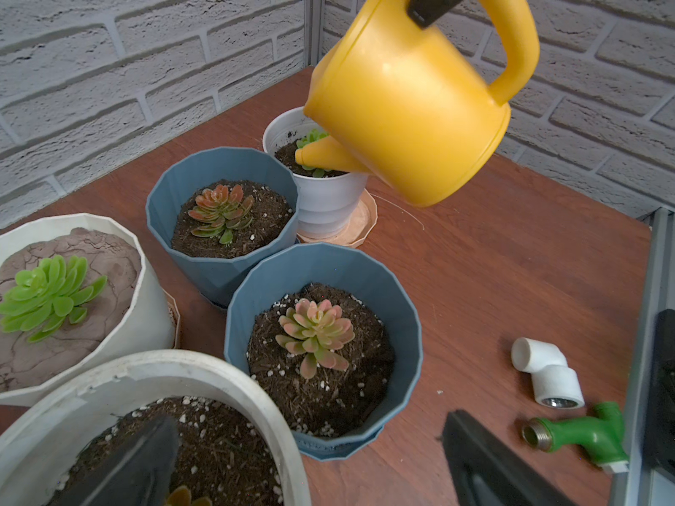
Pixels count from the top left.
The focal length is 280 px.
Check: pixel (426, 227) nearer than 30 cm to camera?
no
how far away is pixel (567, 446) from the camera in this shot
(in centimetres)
29.5 cm
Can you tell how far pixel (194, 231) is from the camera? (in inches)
10.4 in
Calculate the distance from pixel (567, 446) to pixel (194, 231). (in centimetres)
41.5 cm
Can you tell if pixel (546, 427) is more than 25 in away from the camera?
no
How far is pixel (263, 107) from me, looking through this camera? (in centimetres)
58.2 cm
